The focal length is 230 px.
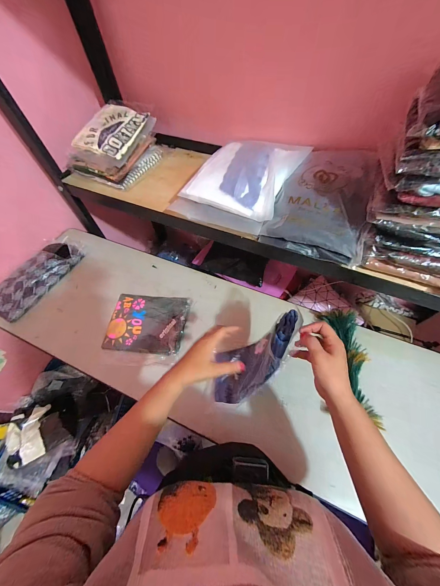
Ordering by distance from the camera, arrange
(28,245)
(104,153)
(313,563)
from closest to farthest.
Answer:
1. (313,563)
2. (104,153)
3. (28,245)

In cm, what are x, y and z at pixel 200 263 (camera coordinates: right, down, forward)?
(-9.6, -15.1, 117.9)

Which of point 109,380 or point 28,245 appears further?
point 28,245

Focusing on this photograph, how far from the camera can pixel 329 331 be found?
396mm

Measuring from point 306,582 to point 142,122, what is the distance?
3.423ft

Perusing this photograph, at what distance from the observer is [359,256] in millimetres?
559

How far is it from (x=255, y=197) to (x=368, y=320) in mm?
882

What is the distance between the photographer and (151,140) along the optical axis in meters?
0.83

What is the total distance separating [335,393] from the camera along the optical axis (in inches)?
13.56

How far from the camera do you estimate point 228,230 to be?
68.6cm

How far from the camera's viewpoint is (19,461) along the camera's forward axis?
35.20 inches

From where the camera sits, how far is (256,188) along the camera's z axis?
63.3 centimetres

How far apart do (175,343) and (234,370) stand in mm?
317

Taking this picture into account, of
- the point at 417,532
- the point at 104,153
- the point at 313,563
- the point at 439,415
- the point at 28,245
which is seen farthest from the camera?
the point at 28,245

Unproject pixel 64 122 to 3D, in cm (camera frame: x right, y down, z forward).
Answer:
(-52.8, -58.3, 78.8)

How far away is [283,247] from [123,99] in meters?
0.82

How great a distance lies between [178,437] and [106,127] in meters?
1.27

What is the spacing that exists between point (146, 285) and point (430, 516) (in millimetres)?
814

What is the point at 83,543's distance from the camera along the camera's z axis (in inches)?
9.73

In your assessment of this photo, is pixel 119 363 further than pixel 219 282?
No

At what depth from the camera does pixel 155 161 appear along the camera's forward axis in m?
0.87

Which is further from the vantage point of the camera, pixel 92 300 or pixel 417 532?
pixel 92 300

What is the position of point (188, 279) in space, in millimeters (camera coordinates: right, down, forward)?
(-113, -50, 843)
